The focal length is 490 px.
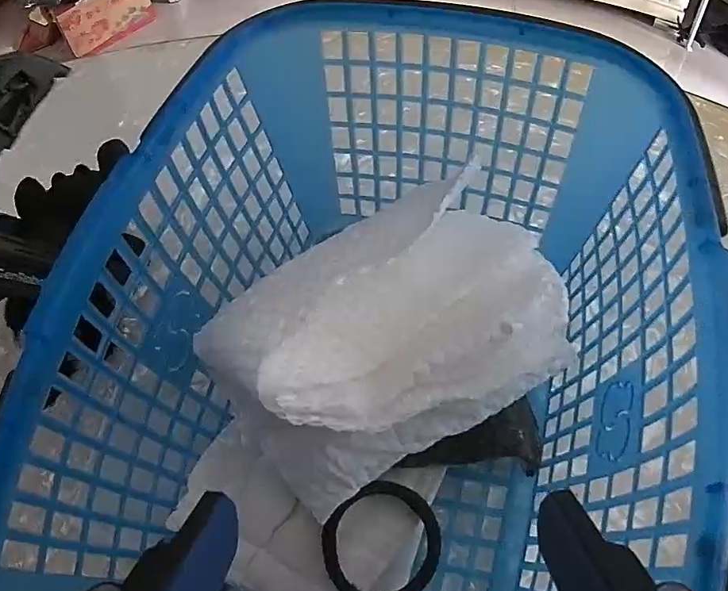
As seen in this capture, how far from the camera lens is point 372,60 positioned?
0.187 meters

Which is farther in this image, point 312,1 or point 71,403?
point 312,1

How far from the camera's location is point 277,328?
13.6cm

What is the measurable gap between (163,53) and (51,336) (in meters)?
0.417

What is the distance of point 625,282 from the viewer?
0.158 metres

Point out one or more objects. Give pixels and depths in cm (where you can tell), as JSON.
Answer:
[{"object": "toy", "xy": [68, 193], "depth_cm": 24.9}, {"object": "black hair tie", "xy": [383, 550]}, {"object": "blue basket", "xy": [648, 273], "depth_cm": 14.2}, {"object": "cardboard box", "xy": [103, 13], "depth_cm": 122.1}]

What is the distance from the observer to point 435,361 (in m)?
0.142

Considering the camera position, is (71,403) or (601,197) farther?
(601,197)

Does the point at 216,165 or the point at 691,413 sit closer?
the point at 691,413

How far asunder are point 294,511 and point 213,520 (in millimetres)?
75

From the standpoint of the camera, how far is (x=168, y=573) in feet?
0.241

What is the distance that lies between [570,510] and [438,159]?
172 mm

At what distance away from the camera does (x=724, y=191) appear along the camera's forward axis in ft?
0.915

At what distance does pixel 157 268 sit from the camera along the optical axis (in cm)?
15.3

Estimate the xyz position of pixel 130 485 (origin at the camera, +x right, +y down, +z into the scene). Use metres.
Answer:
(-0.081, 0.062, 0.144)

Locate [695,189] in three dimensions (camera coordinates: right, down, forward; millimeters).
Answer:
(96, -35, 117)

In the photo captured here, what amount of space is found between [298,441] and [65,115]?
0.429 metres

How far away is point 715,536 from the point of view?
0.070m
